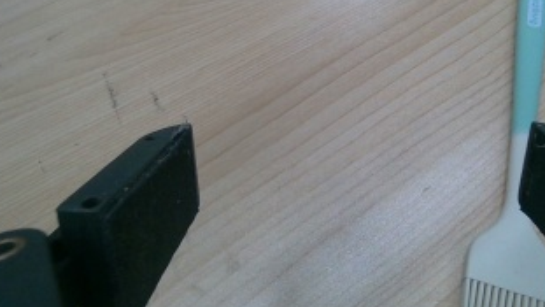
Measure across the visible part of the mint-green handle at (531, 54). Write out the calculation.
Physical size ≈ 1.3 cm
Edges: (516, 53), (544, 55)
Size in the image = √((544 − 516)² + (55 − 53)²) = 28 px
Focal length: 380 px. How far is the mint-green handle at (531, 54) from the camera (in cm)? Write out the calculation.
Distance from the camera = focal length × physical size ÷ size in the image = 380 × 1.3 ÷ 28 = 17.6 cm
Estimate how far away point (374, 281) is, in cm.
14.4
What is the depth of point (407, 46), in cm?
20.4
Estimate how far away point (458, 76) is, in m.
0.190
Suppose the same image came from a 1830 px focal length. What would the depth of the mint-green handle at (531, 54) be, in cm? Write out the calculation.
Distance from the camera = focal length × physical size ÷ size in the image = 1830 × 1.3 ÷ 28 = 85.0 cm
